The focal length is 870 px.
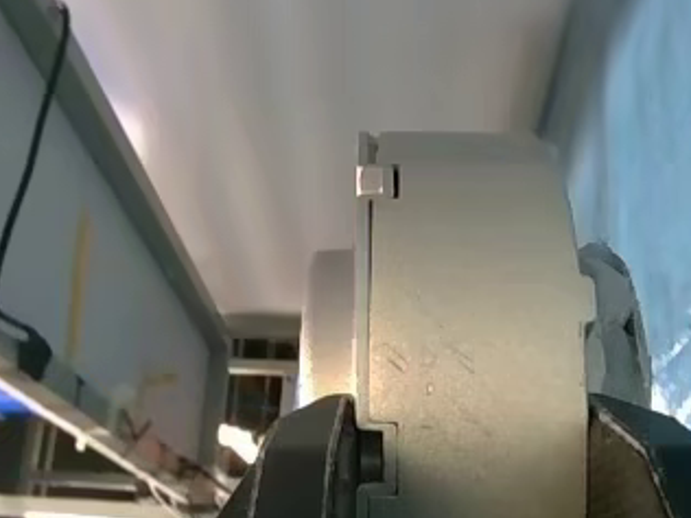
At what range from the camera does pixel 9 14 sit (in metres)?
0.590

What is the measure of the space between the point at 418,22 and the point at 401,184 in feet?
2.559

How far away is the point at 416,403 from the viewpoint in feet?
0.298

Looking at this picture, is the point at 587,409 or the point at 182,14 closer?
the point at 587,409

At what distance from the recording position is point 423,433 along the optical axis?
9.0 centimetres

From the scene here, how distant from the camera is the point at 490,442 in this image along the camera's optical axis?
8.9 cm

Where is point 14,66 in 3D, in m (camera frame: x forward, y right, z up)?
(0.609, -0.226, 0.130)

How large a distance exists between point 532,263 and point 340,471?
0.117ft

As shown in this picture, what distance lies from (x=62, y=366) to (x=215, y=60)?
365mm

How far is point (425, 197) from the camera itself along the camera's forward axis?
0.345 ft

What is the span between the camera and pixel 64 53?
639 millimetres

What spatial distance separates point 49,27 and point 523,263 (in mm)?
572

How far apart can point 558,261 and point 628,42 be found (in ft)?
1.405

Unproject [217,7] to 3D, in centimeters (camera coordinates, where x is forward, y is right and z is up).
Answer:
(83.1, -11.8, 23.1)

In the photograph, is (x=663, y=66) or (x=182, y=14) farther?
(x=182, y=14)

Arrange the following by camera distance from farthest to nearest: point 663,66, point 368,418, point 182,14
point 182,14, point 663,66, point 368,418

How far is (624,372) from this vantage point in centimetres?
11.7

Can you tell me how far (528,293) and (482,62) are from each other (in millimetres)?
837

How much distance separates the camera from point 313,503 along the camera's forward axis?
0.072 meters

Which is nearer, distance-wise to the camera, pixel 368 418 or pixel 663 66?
pixel 368 418

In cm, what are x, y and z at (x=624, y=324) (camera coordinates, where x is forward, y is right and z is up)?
(12.3, 4.0, -1.0)

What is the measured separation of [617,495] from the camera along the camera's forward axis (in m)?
0.080

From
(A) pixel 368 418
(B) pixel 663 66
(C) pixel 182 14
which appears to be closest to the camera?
(A) pixel 368 418
